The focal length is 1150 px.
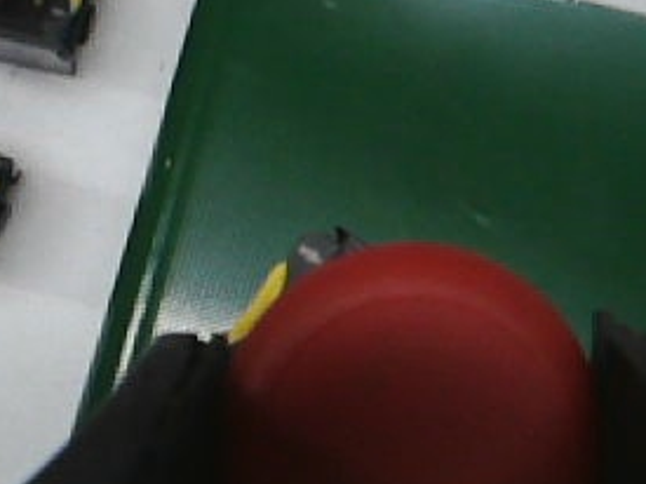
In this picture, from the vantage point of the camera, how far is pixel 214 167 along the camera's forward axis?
0.23 m

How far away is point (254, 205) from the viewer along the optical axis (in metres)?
0.23

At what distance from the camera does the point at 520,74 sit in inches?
9.27

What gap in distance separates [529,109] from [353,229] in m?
0.04

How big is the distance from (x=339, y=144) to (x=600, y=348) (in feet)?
0.39

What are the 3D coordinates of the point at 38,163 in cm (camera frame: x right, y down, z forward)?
(-7.3, -2.0, 30.1)

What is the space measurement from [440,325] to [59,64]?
0.20m

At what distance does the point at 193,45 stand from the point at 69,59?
0.208ft

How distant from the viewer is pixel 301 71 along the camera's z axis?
235 millimetres

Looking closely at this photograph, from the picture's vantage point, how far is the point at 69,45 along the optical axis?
288 mm

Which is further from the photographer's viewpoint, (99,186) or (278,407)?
(99,186)

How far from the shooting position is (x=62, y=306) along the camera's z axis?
0.972ft

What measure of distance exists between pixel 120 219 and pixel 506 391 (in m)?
0.20

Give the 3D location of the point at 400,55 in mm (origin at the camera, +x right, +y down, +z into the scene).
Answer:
(16, -39, 236)

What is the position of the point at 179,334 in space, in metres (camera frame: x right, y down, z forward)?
(-0.014, 0.009, 0.119)

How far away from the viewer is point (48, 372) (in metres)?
0.29

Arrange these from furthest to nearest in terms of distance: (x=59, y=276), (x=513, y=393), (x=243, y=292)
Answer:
(x=59, y=276) → (x=243, y=292) → (x=513, y=393)

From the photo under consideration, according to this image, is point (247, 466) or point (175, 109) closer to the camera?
point (247, 466)

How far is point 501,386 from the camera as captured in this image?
0.11 meters

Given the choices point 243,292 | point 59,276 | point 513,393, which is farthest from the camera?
point 59,276

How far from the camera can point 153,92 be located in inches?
11.99

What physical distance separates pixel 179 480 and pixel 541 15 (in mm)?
163

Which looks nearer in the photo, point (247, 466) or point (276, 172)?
point (247, 466)
